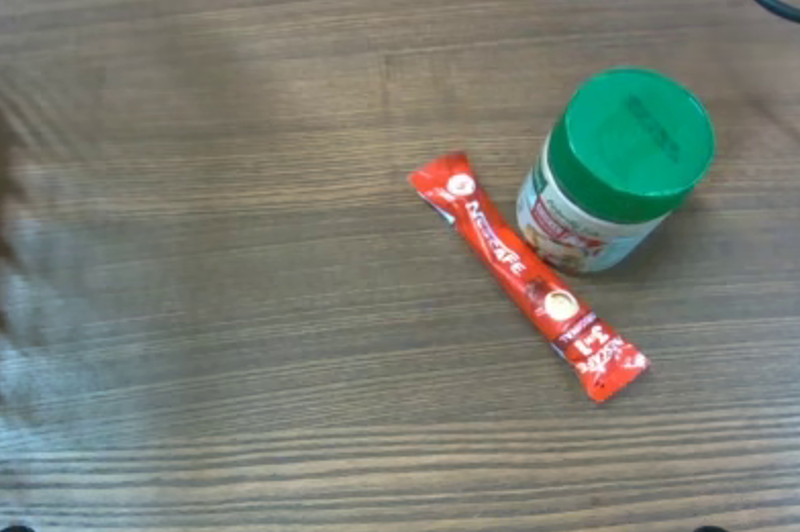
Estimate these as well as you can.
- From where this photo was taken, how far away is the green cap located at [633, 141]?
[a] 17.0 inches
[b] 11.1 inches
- b
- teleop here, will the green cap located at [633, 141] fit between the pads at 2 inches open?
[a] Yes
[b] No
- b
